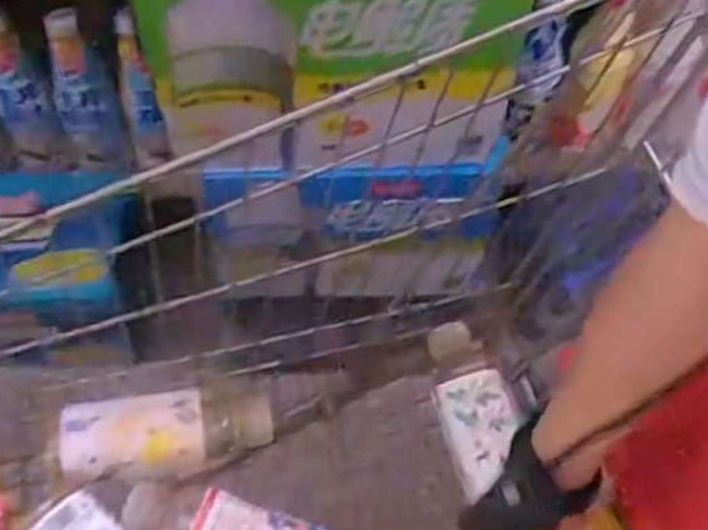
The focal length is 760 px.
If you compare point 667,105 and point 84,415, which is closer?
point 667,105

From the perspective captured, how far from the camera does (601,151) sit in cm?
56.7

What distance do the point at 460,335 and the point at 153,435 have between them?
301 mm

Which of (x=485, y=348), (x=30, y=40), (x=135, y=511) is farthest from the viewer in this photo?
(x=30, y=40)

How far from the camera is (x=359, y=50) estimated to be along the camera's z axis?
0.637 meters

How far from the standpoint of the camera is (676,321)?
0.418 m

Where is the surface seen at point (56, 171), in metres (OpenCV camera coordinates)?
(-0.447, -0.140, 1.117)

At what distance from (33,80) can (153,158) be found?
214 millimetres

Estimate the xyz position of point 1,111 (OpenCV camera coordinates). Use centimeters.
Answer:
(-48.1, -20.9, 101.0)

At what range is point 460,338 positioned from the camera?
73.8cm

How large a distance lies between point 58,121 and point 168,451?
0.609 meters

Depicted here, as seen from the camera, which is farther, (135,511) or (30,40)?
(30,40)

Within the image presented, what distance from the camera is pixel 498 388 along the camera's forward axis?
2.161 ft

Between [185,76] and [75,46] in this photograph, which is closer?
[185,76]

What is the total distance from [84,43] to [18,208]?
257 mm

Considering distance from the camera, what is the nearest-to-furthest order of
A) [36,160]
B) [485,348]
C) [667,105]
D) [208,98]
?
1. [667,105]
2. [208,98]
3. [485,348]
4. [36,160]

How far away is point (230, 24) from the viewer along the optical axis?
0.606m

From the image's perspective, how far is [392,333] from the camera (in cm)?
72.1

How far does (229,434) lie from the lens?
25.01 inches

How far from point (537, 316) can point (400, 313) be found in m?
0.134

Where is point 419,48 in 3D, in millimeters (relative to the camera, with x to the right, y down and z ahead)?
(56, -186, 648)

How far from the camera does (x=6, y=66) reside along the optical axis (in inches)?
37.65

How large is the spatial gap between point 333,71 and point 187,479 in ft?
1.200
